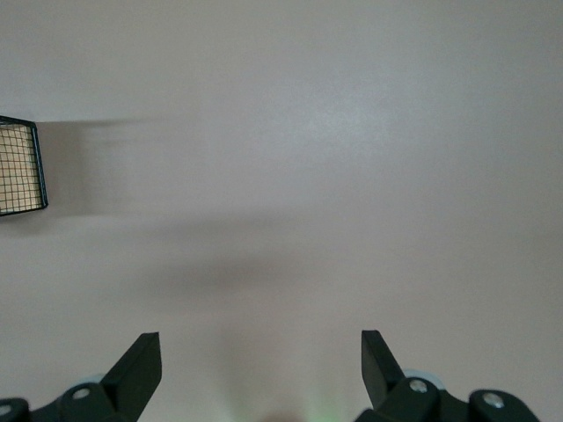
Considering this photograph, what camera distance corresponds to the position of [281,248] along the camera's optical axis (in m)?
0.640

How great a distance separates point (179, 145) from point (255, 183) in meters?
0.152

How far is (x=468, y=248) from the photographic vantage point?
632 millimetres

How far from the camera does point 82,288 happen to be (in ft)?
2.166

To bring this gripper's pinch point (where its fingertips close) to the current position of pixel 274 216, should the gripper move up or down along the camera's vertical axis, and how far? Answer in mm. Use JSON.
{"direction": "up", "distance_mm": 52}

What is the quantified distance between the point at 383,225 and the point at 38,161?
0.641m

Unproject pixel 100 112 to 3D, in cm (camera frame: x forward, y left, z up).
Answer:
(60.7, 32.9, 17.9)

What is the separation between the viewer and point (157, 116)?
0.607 metres

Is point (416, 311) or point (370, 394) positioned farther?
point (416, 311)

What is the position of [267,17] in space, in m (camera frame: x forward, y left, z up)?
(0.578, 0.027, 0.334)

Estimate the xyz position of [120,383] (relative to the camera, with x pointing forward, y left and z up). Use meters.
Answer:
(0.114, 0.055, -0.058)

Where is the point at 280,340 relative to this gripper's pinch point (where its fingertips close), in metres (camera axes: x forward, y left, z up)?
(0.505, -0.004, -0.193)

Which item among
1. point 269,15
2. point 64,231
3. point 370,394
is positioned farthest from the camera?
point 64,231

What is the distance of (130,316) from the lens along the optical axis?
2.189 feet

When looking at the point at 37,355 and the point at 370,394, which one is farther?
the point at 37,355

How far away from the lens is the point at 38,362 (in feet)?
2.249

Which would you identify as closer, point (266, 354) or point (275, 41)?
point (275, 41)

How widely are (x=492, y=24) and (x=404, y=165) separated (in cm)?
27.5

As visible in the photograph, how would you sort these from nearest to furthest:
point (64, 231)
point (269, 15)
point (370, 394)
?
point (370, 394) < point (269, 15) < point (64, 231)

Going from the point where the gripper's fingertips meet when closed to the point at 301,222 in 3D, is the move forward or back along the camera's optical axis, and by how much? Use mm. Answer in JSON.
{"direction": "forward", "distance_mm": 468}

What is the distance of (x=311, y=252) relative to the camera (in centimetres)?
64.0

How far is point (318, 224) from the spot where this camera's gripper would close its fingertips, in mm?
475

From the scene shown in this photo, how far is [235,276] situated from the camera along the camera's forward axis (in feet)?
2.133

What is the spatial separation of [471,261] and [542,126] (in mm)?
269

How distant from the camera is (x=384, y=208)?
62.4cm

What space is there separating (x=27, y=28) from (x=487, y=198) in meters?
0.869

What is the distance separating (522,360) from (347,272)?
0.394m
